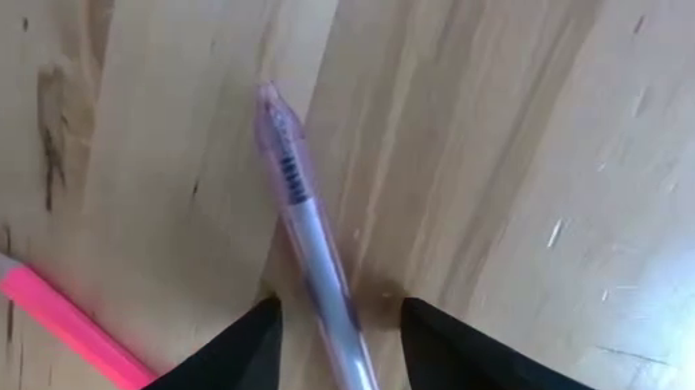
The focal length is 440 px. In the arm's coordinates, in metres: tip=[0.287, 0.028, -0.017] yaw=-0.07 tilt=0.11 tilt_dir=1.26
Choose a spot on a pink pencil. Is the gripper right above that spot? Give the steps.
Pink pencil: pixel (55, 315)
Spot straight below the gripper: (347, 315)
Gap right in the image ≈ -0.069 m
Gap up in the image ≈ 0.003 m
Image right, in the arm's axes = (cos(yaw), sin(yaw)) = (cos(-0.07), sin(-0.07)) = (0.998, -0.070)
Image up, in the arm's axes = (-sin(yaw), cos(yaw)) = (0.070, 0.998)
Move = gap right × image right + gap up × image up = -0.069 × (0.998, -0.070) + 0.003 × (0.070, 0.998) = (-0.069, 0.008) m
Goal = tip + move = (0.287, 0.028) + (-0.069, 0.008) = (0.218, 0.036) m
Distance to move = √((-0.069)² + 0.008²) = 0.069 m
Lined up (within 0.02 m)? 0.069 ≥ 0.02, so no
